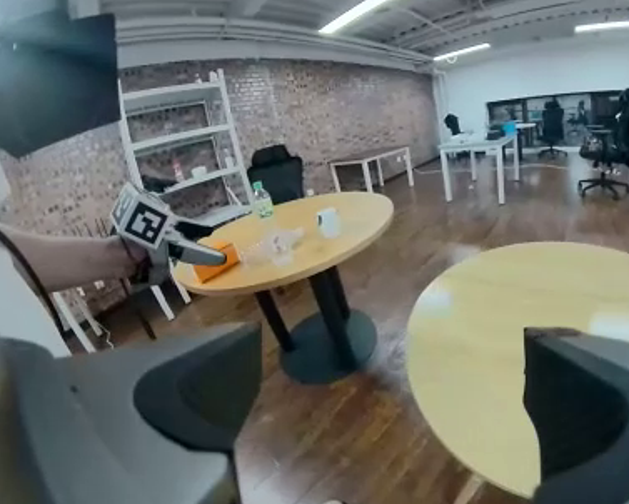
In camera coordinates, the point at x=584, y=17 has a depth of 60 inches.
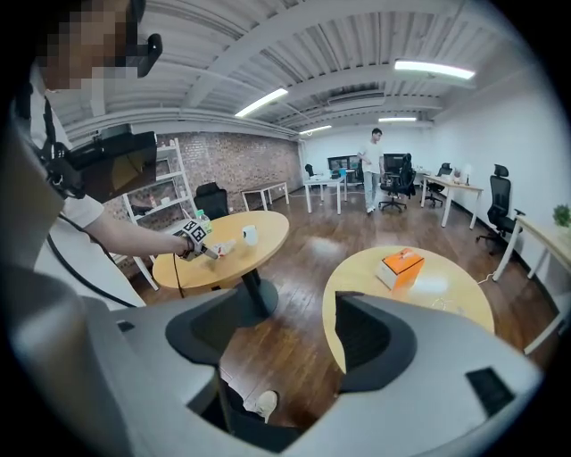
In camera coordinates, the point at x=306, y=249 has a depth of 73 inches.
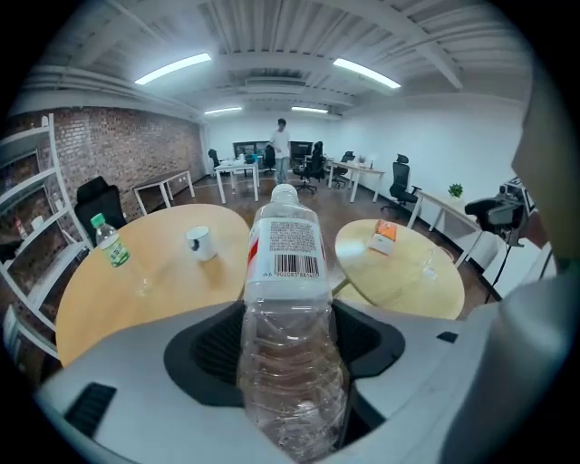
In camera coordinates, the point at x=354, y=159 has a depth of 148 inches.
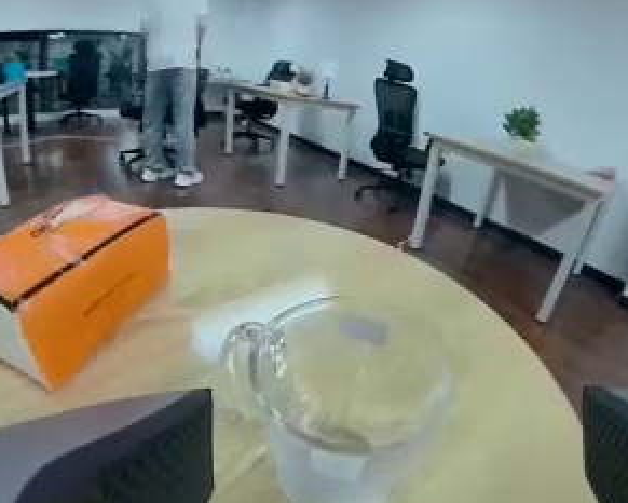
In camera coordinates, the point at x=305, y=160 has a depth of 145 inches.
